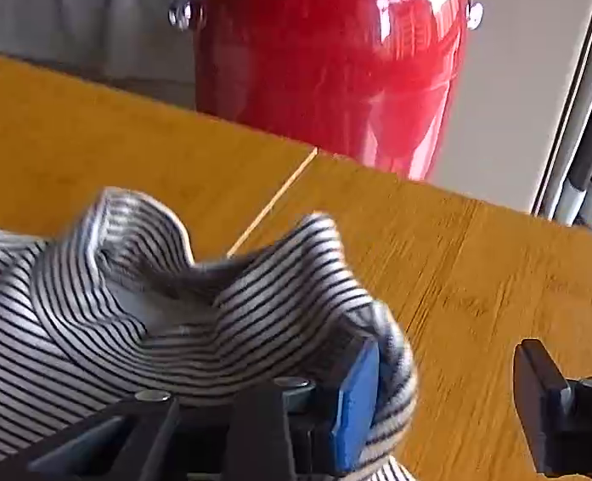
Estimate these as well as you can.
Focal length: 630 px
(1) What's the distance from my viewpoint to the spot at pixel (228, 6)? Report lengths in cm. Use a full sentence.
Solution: The distance from the camera to the spot at pixel (228, 6) comes out to 51.9 cm.
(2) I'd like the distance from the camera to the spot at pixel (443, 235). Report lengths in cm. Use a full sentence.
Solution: The camera depth at the spot at pixel (443, 235) is 28.5 cm.
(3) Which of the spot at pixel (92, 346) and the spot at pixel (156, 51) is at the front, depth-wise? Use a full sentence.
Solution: Comparing how far the spot at pixel (92, 346) and the spot at pixel (156, 51) are from the camera, the nearer is the spot at pixel (92, 346).
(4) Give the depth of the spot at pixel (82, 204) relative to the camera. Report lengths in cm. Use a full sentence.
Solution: From the lens, the spot at pixel (82, 204) is about 29.6 cm away.
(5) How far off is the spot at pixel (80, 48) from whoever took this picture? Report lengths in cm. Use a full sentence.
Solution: Looking through the camera, the spot at pixel (80, 48) is about 101.5 cm away.
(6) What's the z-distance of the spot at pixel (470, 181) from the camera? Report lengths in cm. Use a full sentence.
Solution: The range from the camera to the spot at pixel (470, 181) is 87.0 cm.
